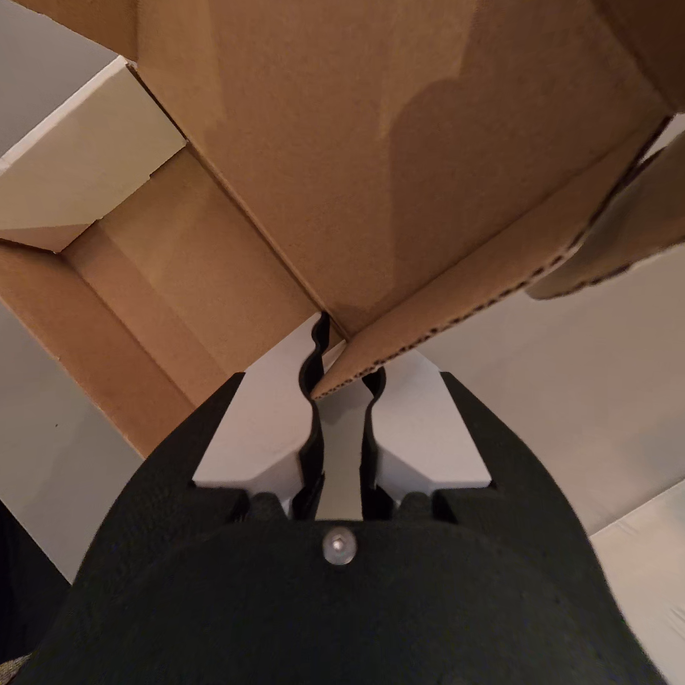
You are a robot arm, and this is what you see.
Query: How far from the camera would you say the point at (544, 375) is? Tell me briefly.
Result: Close to 7.1in.
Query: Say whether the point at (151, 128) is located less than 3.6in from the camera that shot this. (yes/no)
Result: no
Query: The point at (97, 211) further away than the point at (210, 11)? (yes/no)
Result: yes
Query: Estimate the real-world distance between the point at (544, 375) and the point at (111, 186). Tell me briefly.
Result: Estimated: 10.7in.
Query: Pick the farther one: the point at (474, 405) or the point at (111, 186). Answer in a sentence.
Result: The point at (111, 186) is further.
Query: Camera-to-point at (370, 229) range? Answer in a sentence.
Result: The point at (370, 229) sits about 3.9in away.
